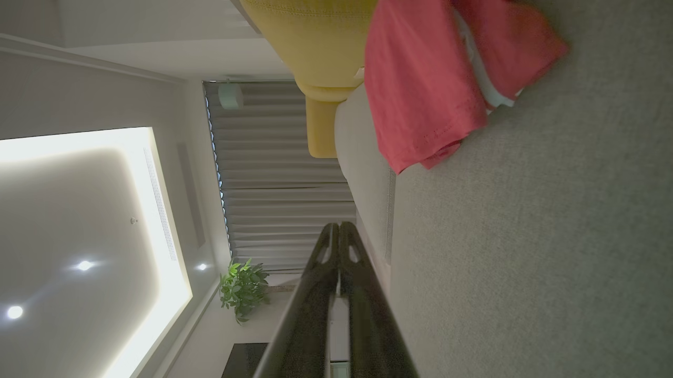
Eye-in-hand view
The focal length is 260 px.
Say the depth of the garment seen at (x=421, y=89). Use centimetres. Answer: roughly 20 centimeters
What's the distance from my viewpoint to point (x=301, y=177) (centimetres)? Answer: roughly 398 centimeters
Estimate depth: point (x=171, y=105). Use centimetres. Answer: roughly 325 centimeters
Point (x=177, y=363) is how far from the garment seen at (x=421, y=89) (centimetres)? Answer: roughly 376 centimeters
Depth estimate for point (x=254, y=352), please. Use centimetres. Answer: roughly 288 centimeters
